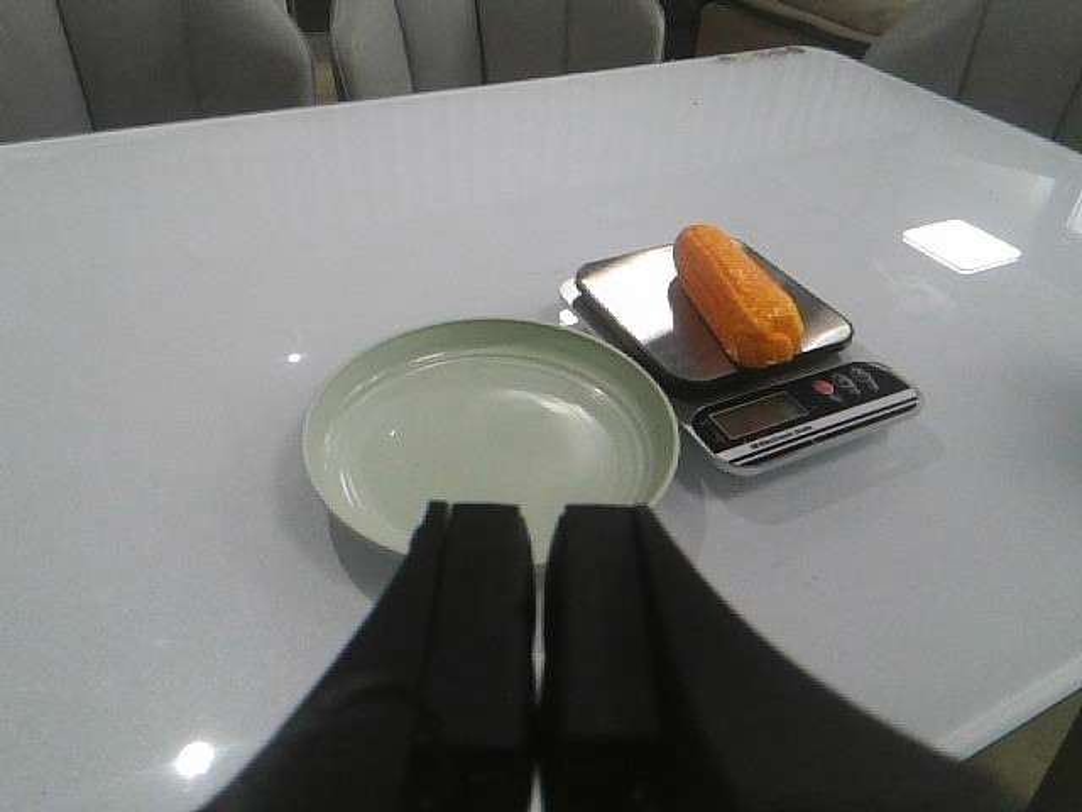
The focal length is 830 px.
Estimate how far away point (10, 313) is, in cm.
55.2
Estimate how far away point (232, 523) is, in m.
0.414
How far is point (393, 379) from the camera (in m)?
0.487
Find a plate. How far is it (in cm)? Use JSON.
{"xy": [531, 415], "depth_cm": 47.9}
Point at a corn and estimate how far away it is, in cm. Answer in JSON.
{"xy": [746, 308], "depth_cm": 45.8}
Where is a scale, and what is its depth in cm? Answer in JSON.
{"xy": [756, 422], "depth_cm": 45.8}
